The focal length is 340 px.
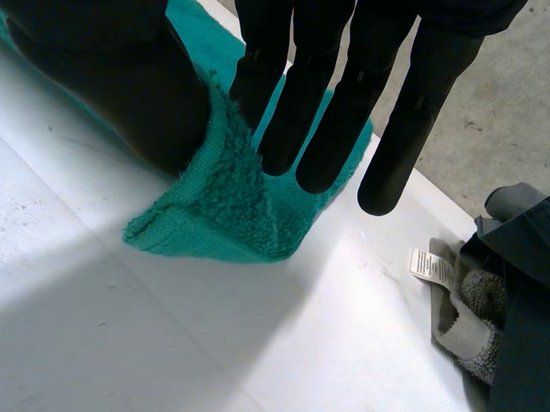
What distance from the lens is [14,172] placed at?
13.9cm

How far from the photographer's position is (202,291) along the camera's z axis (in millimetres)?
152

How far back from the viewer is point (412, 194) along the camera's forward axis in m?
0.447

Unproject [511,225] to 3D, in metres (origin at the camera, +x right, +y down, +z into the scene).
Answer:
(0.141, 0.013, 0.197)

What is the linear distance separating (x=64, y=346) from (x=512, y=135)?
2.045ft

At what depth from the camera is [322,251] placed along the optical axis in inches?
8.91

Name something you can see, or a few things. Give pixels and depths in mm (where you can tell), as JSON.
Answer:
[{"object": "towel", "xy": [224, 207]}, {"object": "grey labelled cloth", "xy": [468, 318], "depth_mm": 216}]

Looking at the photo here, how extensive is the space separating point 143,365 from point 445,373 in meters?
0.184

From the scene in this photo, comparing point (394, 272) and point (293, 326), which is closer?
point (293, 326)

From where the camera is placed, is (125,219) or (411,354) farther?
(411,354)

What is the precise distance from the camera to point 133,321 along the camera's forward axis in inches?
4.95

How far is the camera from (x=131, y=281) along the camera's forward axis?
136 millimetres

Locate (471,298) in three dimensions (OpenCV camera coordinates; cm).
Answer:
(14.5, 6.9, 24.5)

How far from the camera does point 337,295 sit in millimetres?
202

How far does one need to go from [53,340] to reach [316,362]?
109 mm

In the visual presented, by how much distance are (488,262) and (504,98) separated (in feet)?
1.243

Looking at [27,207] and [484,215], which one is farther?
[484,215]

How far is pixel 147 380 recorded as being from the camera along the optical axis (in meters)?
0.114
